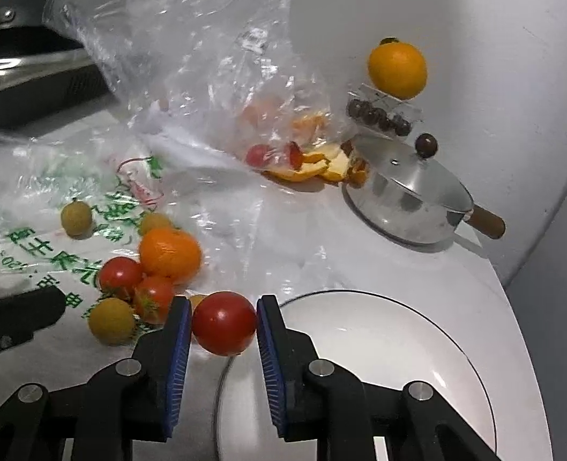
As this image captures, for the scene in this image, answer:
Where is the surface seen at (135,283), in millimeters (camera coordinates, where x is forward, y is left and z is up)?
(173, 83, -31)

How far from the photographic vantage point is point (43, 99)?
29.6 centimetres

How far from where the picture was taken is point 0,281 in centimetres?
15.0

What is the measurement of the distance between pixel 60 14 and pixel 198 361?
47.3cm

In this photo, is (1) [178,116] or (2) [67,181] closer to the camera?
(2) [67,181]

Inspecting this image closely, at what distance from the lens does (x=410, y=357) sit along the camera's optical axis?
0.201 metres

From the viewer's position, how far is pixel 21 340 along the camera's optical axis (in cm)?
8.1

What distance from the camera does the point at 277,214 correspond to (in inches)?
12.27

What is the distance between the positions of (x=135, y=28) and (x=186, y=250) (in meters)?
0.238

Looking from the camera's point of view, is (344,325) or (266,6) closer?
(344,325)

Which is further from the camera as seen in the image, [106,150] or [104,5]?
[104,5]

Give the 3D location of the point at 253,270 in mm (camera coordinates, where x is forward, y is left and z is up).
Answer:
(226, 20, -27)

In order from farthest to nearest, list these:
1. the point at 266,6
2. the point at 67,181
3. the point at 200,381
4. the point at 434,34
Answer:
the point at 434,34, the point at 266,6, the point at 67,181, the point at 200,381

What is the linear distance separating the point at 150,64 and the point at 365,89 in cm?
31.9

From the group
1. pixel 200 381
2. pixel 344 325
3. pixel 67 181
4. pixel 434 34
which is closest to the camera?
pixel 200 381

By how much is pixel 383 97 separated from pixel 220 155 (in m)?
0.325

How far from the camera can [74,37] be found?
31.8 cm

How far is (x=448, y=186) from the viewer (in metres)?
0.376

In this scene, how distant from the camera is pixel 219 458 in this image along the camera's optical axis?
10.5 cm

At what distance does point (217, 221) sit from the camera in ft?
0.807

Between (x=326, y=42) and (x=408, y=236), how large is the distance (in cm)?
38.5

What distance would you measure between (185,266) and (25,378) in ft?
0.377

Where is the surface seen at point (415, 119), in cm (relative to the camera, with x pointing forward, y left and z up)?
(45.6, -20.7, 16.3)
